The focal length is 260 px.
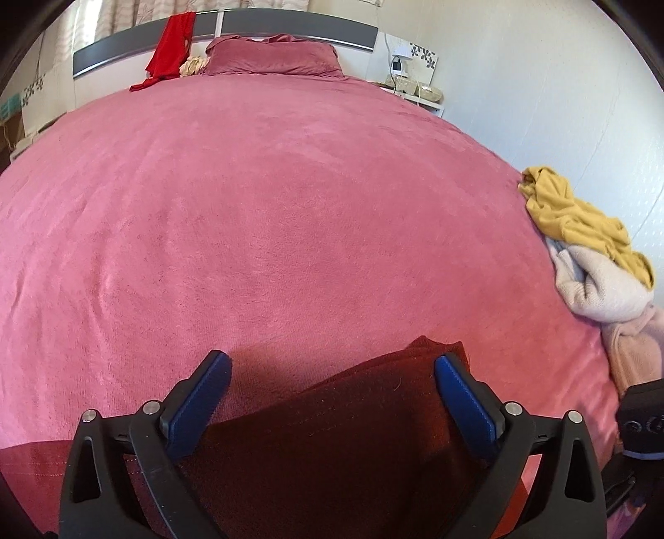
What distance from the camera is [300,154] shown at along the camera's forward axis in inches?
12.03

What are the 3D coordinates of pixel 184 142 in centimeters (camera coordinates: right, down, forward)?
(-22.4, -21.0, 29.7)

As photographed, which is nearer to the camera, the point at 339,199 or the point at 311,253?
the point at 311,253

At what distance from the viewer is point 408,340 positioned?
0.17 meters

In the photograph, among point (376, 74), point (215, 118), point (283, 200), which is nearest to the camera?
point (283, 200)

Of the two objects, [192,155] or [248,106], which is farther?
[248,106]

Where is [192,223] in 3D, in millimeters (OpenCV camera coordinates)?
(-123, -50, 196)

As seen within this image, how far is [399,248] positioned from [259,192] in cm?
14.7

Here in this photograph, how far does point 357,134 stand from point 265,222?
0.30 m

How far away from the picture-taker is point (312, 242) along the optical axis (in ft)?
0.68

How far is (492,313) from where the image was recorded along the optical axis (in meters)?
0.20

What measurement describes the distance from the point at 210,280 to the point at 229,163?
6.99 inches

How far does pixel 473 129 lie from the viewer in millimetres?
1288

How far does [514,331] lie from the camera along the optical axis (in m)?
0.19

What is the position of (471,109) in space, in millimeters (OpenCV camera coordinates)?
(932, -1144, 1229)

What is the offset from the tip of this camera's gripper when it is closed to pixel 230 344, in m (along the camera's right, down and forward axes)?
(-0.060, 0.004, 0.010)

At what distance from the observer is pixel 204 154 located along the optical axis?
0.907 ft

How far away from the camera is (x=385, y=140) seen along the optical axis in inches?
15.81

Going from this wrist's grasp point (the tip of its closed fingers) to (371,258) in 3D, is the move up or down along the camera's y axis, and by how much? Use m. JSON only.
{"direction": "up", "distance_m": 0.053}

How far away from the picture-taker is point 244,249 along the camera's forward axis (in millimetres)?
189

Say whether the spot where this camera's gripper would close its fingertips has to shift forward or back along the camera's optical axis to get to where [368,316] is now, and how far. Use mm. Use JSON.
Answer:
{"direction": "forward", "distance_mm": 42}

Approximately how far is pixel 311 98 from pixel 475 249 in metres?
0.57

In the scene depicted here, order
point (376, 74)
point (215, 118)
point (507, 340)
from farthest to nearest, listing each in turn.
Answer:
point (376, 74)
point (215, 118)
point (507, 340)

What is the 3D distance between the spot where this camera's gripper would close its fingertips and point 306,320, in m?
0.04

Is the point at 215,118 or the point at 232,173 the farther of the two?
the point at 215,118

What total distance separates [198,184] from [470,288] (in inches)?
11.51

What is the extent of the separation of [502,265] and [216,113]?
0.56m
